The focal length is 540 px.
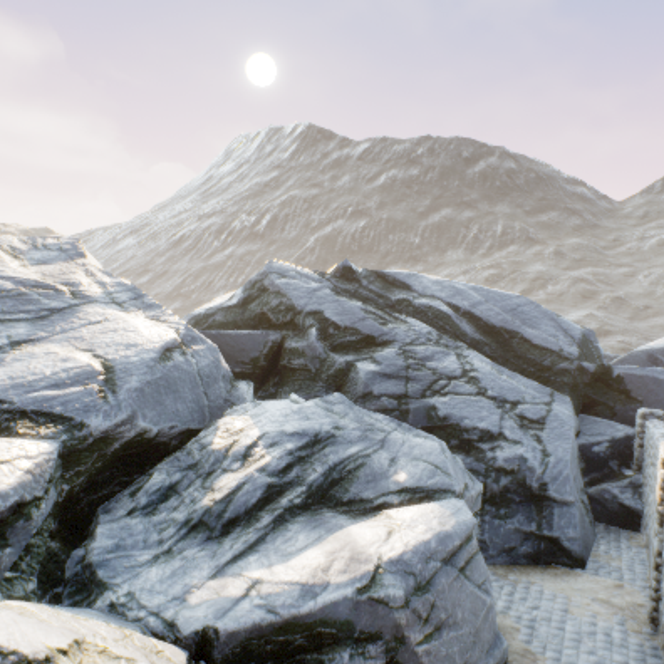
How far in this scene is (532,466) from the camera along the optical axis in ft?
40.7

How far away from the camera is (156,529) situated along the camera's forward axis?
853 centimetres

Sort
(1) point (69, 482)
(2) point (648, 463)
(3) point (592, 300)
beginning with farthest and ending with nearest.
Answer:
(3) point (592, 300)
(2) point (648, 463)
(1) point (69, 482)

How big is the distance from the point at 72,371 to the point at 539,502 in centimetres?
1033

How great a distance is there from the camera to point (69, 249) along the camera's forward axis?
15.5m

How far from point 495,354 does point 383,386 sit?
17.2 feet

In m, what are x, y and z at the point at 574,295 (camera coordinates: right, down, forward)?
(27.87, -4.08, 60.34)

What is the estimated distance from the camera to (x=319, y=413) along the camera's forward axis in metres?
11.5

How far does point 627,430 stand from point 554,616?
316 inches

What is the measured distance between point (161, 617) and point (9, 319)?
7260mm

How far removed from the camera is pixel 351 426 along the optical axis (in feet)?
36.5

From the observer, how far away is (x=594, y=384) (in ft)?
56.8

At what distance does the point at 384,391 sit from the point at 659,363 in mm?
15809

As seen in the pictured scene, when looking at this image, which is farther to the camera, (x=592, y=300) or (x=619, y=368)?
(x=592, y=300)

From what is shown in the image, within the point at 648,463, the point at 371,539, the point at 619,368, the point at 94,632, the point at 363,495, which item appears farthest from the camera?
the point at 619,368

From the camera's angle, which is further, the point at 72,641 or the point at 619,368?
the point at 619,368

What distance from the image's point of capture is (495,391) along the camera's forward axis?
1453cm

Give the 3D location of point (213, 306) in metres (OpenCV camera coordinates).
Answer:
(-4.36, -0.95, 20.20)

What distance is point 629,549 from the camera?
13088 mm

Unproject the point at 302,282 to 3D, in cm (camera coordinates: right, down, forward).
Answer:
(-96, -165, 1810)

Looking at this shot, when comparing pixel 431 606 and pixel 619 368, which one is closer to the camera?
pixel 431 606

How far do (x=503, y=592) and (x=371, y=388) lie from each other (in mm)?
5678

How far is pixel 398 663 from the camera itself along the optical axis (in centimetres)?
662
